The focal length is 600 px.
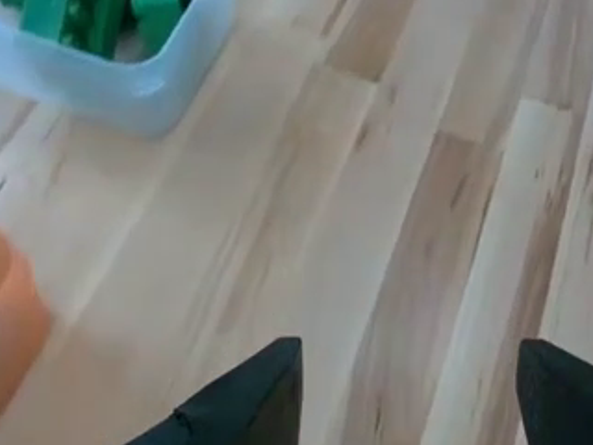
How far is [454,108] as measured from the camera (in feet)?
1.22

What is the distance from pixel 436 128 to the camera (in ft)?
1.20

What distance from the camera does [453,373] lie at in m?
0.29

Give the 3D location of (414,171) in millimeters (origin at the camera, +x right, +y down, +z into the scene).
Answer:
(70, -30, 350)

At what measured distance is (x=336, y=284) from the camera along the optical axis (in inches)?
12.43

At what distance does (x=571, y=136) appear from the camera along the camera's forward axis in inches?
14.32

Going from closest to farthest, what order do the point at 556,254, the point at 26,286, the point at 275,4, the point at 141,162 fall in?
1. the point at 26,286
2. the point at 556,254
3. the point at 141,162
4. the point at 275,4

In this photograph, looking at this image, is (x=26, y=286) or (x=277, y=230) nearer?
(x=26, y=286)

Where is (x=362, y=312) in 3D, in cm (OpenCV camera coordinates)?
(3.5, 4.7, 30.8)

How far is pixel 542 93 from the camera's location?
37.9cm

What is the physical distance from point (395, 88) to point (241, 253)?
0.15 metres

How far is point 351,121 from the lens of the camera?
14.41 inches

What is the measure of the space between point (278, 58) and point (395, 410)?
8.99 inches

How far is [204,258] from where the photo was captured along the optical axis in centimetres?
32.3

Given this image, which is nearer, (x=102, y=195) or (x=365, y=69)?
(x=102, y=195)

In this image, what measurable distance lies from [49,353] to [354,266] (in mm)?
156

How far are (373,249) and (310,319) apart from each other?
53 millimetres

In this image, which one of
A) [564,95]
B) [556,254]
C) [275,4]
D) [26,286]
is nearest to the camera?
[26,286]

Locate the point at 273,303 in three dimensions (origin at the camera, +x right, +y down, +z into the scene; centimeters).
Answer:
(-1.1, 4.2, 31.1)

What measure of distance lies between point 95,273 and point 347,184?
0.14 m

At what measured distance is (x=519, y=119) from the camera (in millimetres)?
369

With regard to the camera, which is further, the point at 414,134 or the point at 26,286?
the point at 414,134

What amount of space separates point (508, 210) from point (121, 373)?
0.739ft
